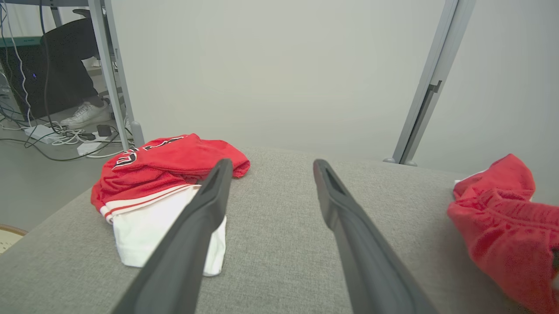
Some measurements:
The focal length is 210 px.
What is the distance between the camera and point (219, 295)? Answer in a sentence. Point (219, 295) lies at roughly 0.185 m from the camera.
distance camera point (361, 131)
Answer in a sentence. The distance between the camera and point (361, 131) comes out to 0.689 m.
Distance of point (486, 136) from the lens? Answer in a sentence. In this image, the depth of point (486, 136) is roughly 0.623 m.
